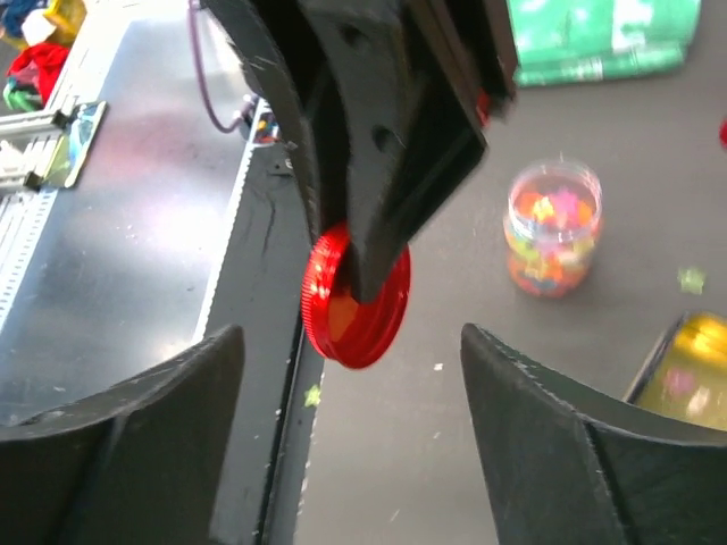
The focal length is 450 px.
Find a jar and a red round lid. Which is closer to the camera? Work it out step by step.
Jar: at (553, 201), depth ≈ 36.3 cm
Red round lid: at (349, 332), depth ≈ 18.1 cm
Compare the depths: 18.1 < 36.3
Closer to the camera: red round lid
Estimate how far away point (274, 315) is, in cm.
49.8
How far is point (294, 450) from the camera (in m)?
0.458
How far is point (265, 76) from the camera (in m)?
0.133
